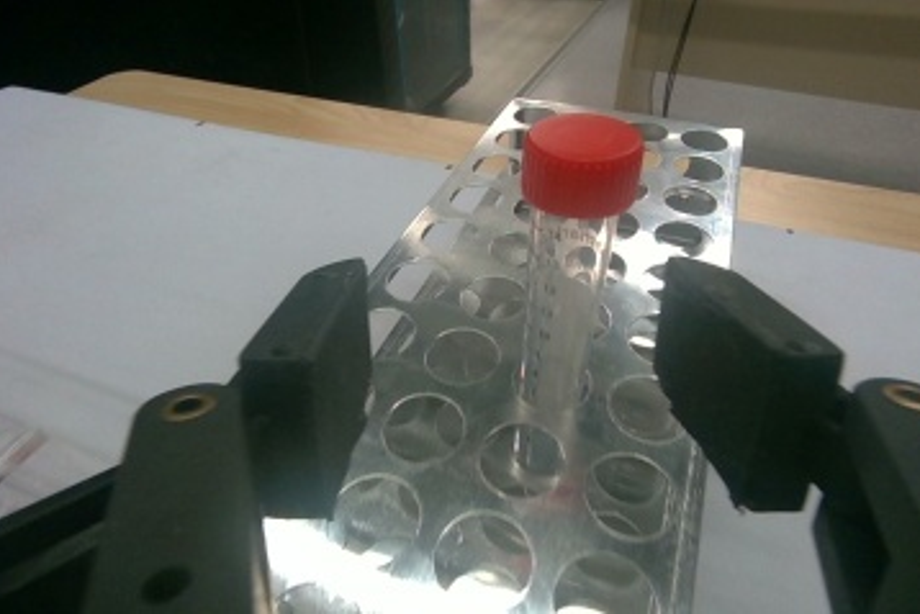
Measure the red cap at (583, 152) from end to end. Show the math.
True size ≈ 1.7 cm
Edges: (577, 217), (587, 113)
Size in the image = √((587 - 577)² + (217 - 113)²) = 104 px
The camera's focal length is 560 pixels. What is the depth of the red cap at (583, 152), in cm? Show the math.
Distance from the camera = focal length × true size / size in the image = 560 × 1.7 / 104 = 9.2 cm
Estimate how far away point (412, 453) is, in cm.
12.5
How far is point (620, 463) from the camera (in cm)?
12.2
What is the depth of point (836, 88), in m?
1.251
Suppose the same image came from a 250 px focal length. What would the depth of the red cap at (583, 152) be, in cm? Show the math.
Distance from the camera = focal length × true size / size in the image = 250 × 1.7 / 104 = 4.1 cm
